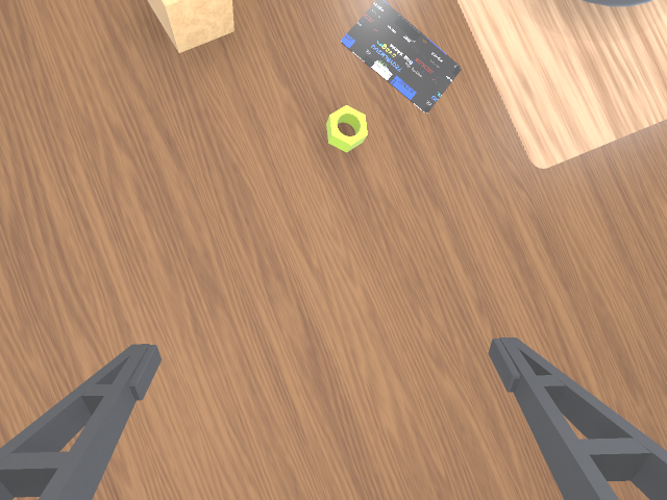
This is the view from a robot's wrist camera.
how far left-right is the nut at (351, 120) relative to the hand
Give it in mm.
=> 20 millimeters right
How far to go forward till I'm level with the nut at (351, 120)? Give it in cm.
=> 20.2 centimeters
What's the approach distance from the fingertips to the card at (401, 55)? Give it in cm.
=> 25.0 centimeters
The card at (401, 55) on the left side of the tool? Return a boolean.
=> false
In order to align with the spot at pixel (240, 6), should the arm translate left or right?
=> left
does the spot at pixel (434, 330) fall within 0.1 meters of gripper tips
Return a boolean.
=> false
